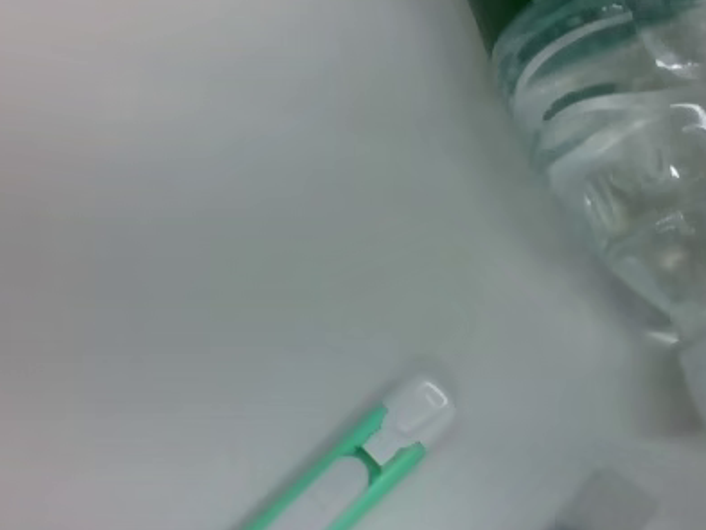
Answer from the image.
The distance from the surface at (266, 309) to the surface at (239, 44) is three inches.
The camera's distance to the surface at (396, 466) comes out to nine inches.
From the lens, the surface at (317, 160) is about ten inches away.
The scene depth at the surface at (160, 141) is ten inches.
